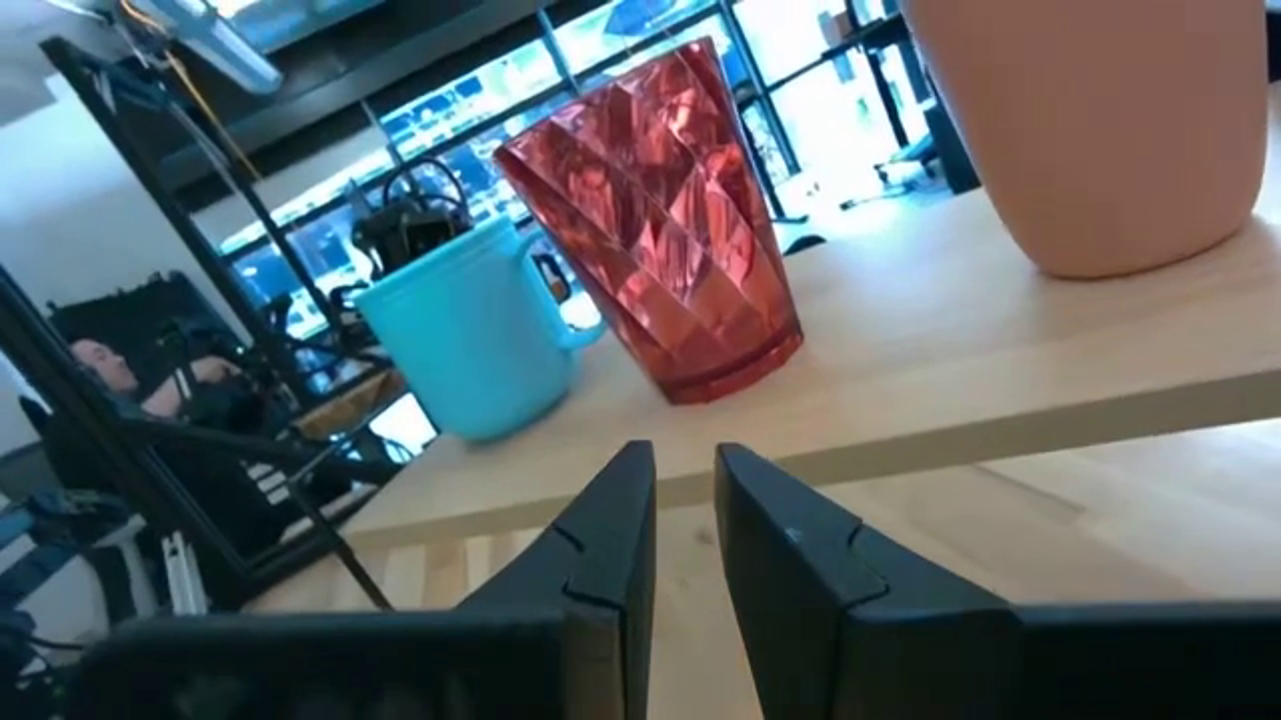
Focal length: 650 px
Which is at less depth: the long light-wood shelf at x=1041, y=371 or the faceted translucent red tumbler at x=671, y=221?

the long light-wood shelf

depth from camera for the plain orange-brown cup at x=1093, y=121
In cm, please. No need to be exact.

about 16 centimeters

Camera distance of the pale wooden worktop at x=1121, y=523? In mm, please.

about 280 millimeters

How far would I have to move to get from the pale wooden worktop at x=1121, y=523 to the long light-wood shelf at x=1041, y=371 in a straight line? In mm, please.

about 180 millimeters

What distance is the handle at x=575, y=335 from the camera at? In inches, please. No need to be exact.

about 13 inches

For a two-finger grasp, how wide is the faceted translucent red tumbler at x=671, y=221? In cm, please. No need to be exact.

about 7 centimeters

